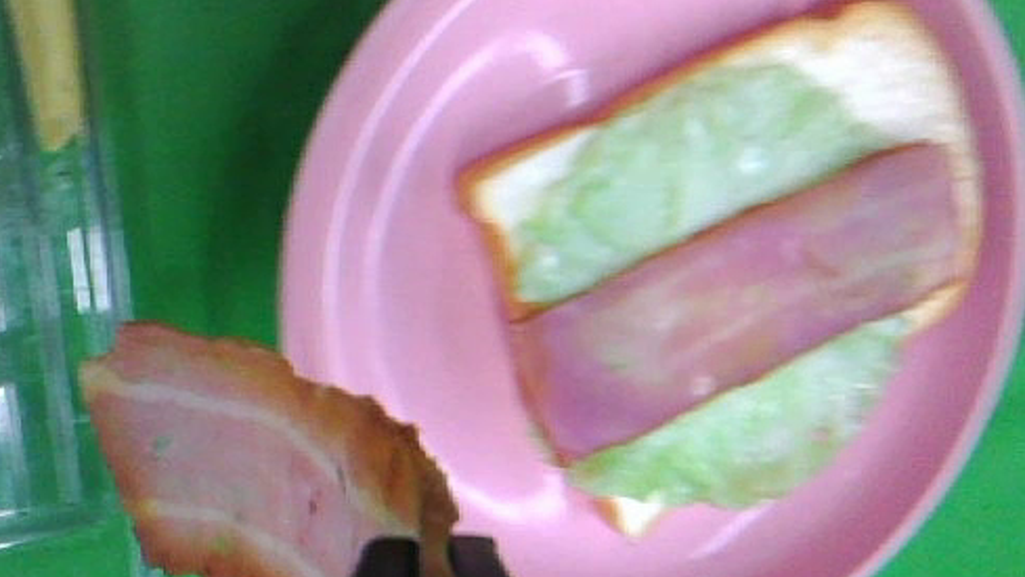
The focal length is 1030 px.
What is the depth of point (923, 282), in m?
0.278
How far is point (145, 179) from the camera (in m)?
0.249
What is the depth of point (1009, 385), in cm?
33.5
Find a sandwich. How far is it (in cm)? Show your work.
Pixel: (722, 250)
Edges: (679, 66), (821, 468)
Size in pixels = √((821 − 679)² + (468 − 66)²) = 426 px
Actual size ≈ 11.7 cm
Distance = focal length × actual size / size in pixels = 1030 × 11.7 / 426 = 28.3 cm
